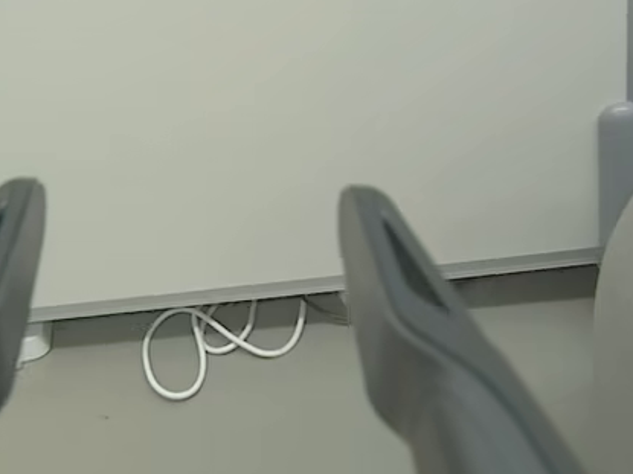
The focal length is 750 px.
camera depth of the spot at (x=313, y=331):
90.5cm
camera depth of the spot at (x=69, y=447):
80.4cm
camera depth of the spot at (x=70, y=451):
79.5cm
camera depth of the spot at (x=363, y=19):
69.3cm
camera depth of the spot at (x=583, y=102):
74.4cm
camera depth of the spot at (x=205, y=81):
72.6cm
